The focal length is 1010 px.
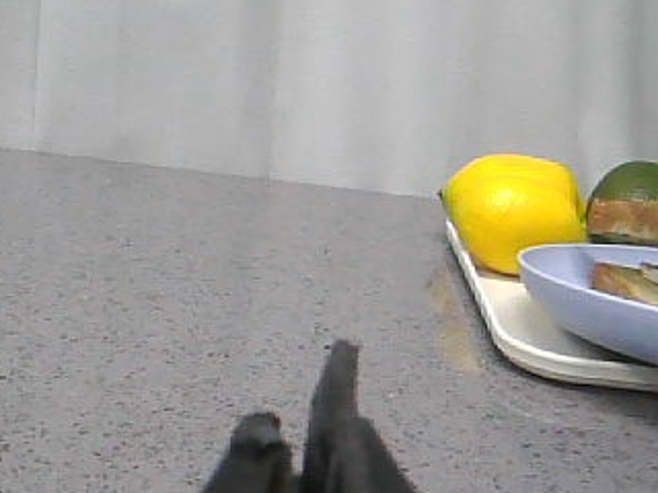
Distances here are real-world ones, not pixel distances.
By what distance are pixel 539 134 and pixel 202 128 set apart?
26.3 centimetres

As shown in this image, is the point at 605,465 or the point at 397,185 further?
the point at 397,185

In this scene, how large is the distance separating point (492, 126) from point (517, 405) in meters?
0.40

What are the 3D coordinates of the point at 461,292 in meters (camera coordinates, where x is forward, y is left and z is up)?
(0.572, -0.075, -0.026)

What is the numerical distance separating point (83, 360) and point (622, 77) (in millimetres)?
512

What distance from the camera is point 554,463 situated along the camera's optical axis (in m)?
0.38

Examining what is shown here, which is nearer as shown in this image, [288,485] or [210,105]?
[288,485]

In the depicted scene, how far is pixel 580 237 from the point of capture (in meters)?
0.60

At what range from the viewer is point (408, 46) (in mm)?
768

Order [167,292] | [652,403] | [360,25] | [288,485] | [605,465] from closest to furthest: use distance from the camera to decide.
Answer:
[288,485] < [605,465] < [652,403] < [167,292] < [360,25]

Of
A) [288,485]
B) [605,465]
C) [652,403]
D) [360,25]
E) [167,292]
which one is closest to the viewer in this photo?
[288,485]

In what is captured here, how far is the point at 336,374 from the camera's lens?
0.463 feet

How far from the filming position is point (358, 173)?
2.620 ft

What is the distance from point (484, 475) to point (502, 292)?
0.726 feet

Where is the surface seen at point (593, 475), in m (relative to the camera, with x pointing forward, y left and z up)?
(0.374, -0.098, -0.085)

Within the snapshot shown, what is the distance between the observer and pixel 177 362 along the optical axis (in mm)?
430

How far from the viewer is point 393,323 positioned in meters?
0.51

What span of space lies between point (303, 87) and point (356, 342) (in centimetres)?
34.5

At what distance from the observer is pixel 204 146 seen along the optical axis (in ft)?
2.58

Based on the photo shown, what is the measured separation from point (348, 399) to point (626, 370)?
0.35 meters

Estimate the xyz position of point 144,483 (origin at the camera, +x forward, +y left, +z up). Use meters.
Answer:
(0.331, 0.061, -0.078)

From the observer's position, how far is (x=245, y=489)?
0.303 ft

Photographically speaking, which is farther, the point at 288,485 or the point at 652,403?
the point at 652,403
